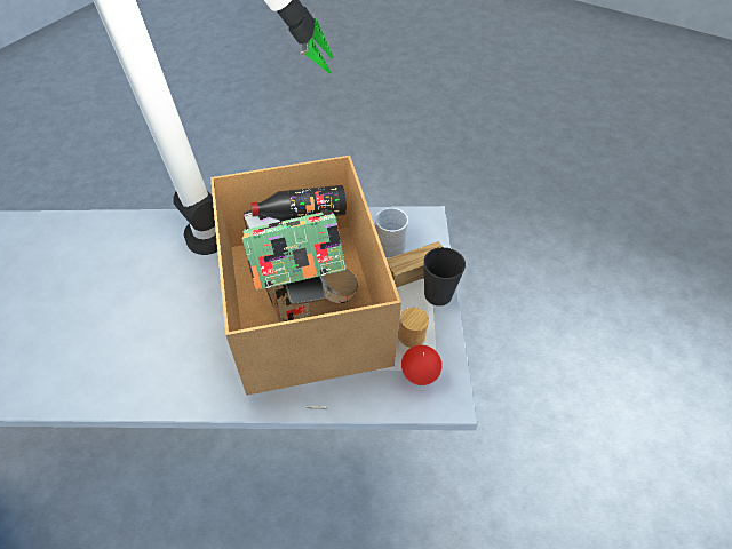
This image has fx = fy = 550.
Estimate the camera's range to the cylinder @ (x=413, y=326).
1.10 m
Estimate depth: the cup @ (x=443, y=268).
1.21 m
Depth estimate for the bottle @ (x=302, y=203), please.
1.13 m
